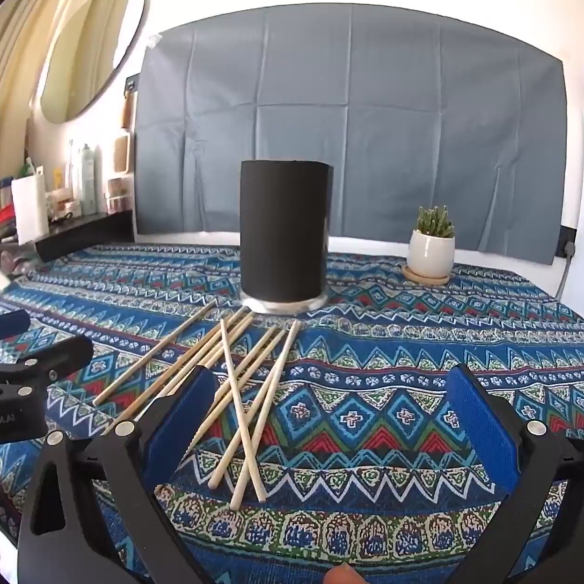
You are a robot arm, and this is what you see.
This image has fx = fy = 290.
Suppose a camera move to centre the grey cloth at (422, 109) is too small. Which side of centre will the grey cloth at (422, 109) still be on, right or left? right
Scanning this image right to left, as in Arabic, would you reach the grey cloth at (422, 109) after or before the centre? before
